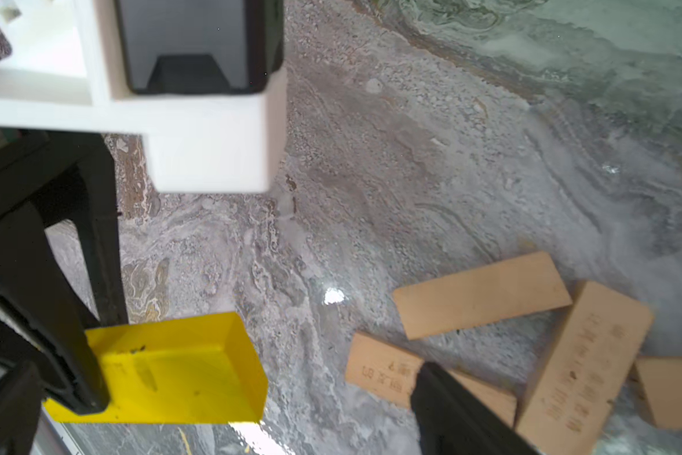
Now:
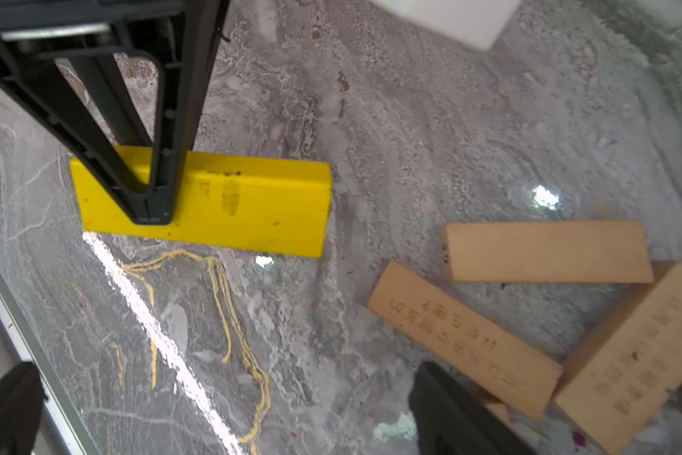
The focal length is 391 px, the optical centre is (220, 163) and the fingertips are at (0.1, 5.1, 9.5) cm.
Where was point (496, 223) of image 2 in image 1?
[431, 280]
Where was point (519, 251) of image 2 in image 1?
[455, 301]
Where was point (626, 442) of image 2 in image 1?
out of view
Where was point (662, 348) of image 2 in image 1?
[594, 362]
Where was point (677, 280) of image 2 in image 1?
[590, 297]
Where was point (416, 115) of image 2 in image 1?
[354, 196]
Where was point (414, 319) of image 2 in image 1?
[384, 382]
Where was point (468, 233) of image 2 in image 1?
[412, 294]
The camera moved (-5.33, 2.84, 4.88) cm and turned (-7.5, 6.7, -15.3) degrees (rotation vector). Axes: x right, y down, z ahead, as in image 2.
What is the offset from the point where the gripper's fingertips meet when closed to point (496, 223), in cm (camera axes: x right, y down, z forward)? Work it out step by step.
Match in image 1: (431, 280)
Lens distortion: small
Corrected for the turn = (431, 280) rotated by (7.5, -6.7, 15.3) degrees = (341, 263)
Shift in x = 341 - 496 = -155 px
Pixels from centre = 341 - 220 = 121 px
Depth = (focal length * move right - pixels from centre * move ahead) / shift = (391 * (-5.33) - 121 * 4.88) / (-155) = (-2084.03 - 590.48) / (-155) = -2674.51 / (-155) = 17.3 cm
Right of the camera = (x - centre x) * depth / focal length = (496 - 220) * 17.3 / 391 = 12.2 cm
Down from the camera = (y - centre y) * depth / focal length = (223 - 163) * 17.3 / 391 = 2.7 cm
Offset = (right, down, depth) - fingertips = (12.2, 2.7, 17.3) - (0.1, 5.1, 9.5) = (12.1, -2.4, 7.8) cm
Between the fingers? no
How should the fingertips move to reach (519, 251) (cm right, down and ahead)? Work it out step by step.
Match in image 1: (455, 301)
Lens distortion: small
Corrected for the turn = (455, 301) rotated by (7.5, -6.7, 15.3) degrees = (356, 286)
Shift in x = 356 - 519 = -163 px
Pixels from centre = 356 - 220 = 136 px
Depth = (focal length * move right - pixels from centre * move ahead) / shift = (391 * (-5.33) - 136 * 4.88) / (-163) = (-2084.03 - 663.68) / (-163) = -2747.71 / (-163) = 16.9 cm
Right of the camera ~ 13.0 cm
Down from the camera ~ 3.5 cm
Offset = (right, down, depth) - fingertips = (13.0, 3.5, 16.9) - (0.1, 5.1, 9.5) = (12.9, -1.6, 7.4) cm
Between the fingers? no
